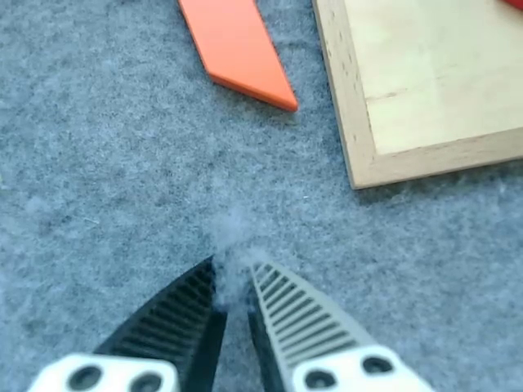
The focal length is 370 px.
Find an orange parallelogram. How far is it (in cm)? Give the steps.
Pixel: (237, 49)
Edge pixels: (205, 69), (271, 41)
Apparent span = sqrt((271 - 205)^2 + (69 - 41)^2) = 72 px
Physical span ≈ 2.5 cm
Depth = focal length * physical span / apparent span = 370 * 2.5 / 72 = 12.8 cm
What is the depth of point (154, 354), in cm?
8.1
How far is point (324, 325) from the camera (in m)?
0.087
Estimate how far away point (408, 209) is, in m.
0.126
